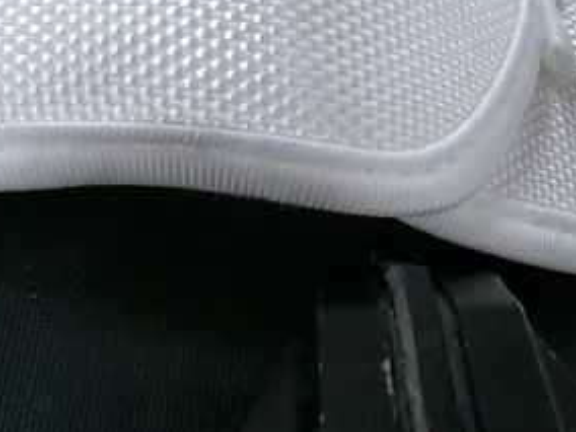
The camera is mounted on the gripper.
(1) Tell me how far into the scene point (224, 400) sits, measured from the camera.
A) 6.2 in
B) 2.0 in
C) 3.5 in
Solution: C) 3.5 in
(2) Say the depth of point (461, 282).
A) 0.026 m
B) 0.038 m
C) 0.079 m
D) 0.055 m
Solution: C) 0.079 m
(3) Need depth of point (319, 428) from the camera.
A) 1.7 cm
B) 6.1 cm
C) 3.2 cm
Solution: B) 6.1 cm
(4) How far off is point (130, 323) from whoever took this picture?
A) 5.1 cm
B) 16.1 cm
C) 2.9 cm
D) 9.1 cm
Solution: D) 9.1 cm
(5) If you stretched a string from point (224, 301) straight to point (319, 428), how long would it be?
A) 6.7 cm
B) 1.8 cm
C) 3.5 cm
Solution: C) 3.5 cm
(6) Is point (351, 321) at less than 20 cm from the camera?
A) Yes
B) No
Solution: A) Yes
